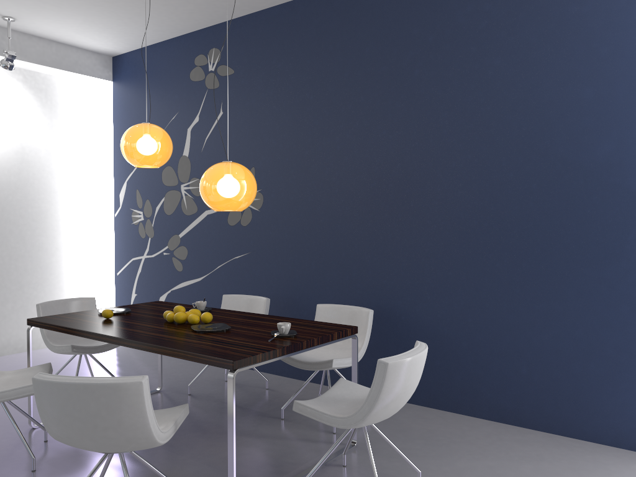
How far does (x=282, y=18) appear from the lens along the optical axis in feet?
16.8

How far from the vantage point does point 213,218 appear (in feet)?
18.9

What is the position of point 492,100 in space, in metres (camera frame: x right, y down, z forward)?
(1.26, -1.00, 3.98)

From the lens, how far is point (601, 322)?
3.59 m

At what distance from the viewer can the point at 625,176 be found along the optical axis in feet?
11.4

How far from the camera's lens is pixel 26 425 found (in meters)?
3.96

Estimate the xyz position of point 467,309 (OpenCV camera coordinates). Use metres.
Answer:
(1.12, 0.53, 4.12)

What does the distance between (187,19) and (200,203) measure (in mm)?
1855

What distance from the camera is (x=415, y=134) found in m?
4.35

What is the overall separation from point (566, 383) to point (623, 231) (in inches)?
42.4

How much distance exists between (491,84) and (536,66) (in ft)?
1.06

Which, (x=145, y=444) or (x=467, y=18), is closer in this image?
(x=145, y=444)

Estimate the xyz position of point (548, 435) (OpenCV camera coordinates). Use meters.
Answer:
(1.57, 1.34, 3.75)

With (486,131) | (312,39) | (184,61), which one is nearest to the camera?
(486,131)

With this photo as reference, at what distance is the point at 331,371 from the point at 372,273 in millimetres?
984

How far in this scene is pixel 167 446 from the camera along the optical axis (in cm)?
358

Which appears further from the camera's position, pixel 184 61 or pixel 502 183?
pixel 184 61

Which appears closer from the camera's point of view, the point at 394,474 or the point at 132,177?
the point at 394,474

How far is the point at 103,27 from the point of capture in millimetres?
5730

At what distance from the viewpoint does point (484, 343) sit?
4.05 meters

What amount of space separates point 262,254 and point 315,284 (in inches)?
27.3

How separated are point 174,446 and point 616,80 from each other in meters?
3.69

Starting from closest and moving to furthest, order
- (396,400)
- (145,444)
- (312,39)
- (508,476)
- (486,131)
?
(145,444)
(396,400)
(508,476)
(486,131)
(312,39)
